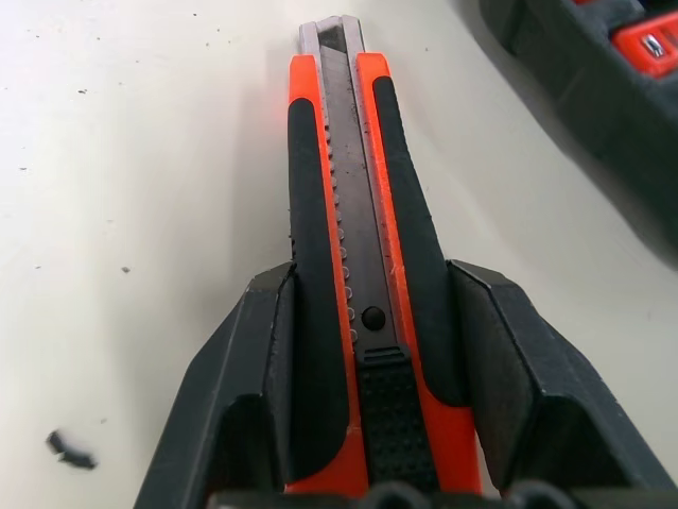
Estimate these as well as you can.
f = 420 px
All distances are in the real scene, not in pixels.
Based on this photo, what's the distance between the point at column 381, row 384 and the point at column 107, row 84?
Answer:
0.114 m
Range to the point at column 107, row 84?
Answer:
0.121 m
Calculate the distance from the point at column 219, row 383 to the point at column 396, row 448.
Answer:
0.033 m
Estimate depth: the point at column 435, row 157.
Answer:
0.117 m
Let me check the distance from the point at column 435, row 157 to the point at column 625, row 111.
Answer:
0.046 m
